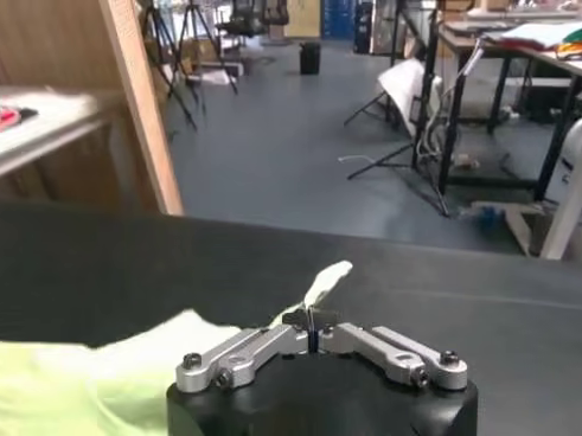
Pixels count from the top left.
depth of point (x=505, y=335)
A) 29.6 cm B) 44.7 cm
A) 29.6 cm
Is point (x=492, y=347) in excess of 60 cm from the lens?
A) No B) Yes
A) No
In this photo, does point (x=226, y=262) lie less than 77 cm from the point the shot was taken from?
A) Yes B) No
A) Yes
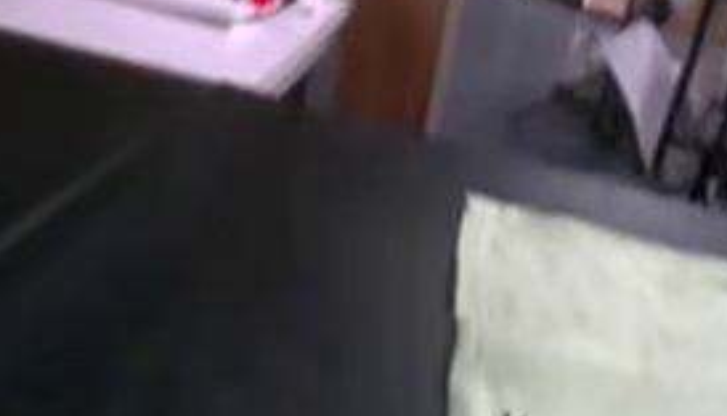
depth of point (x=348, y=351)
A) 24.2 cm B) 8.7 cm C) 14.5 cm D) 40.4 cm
D) 40.4 cm
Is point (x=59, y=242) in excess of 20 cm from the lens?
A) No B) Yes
B) Yes
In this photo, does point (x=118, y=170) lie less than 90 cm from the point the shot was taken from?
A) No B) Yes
B) Yes
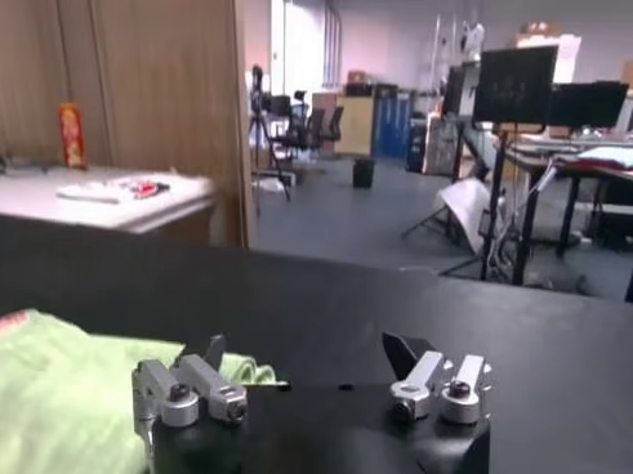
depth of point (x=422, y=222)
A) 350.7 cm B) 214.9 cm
A) 350.7 cm
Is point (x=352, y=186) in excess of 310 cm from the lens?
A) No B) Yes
B) Yes
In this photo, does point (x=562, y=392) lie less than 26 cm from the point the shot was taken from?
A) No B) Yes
A) No
